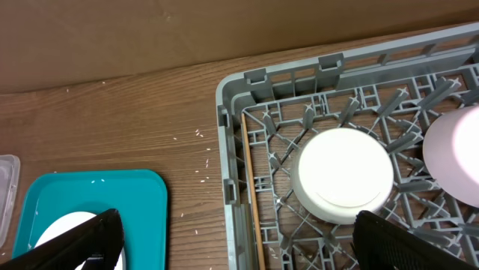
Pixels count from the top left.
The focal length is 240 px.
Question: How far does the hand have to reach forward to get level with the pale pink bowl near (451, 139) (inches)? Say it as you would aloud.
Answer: six inches

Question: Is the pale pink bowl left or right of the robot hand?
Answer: right

